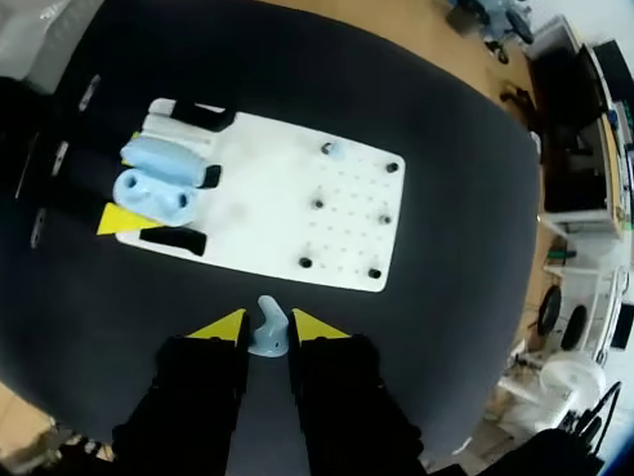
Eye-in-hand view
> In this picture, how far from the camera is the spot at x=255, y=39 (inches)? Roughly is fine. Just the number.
10
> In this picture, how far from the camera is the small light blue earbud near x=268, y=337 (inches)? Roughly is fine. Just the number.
4
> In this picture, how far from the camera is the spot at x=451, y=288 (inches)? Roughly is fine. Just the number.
13
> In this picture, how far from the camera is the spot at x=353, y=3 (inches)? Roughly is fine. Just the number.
43
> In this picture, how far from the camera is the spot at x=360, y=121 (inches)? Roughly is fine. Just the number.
12
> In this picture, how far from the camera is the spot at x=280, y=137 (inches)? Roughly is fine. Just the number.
11
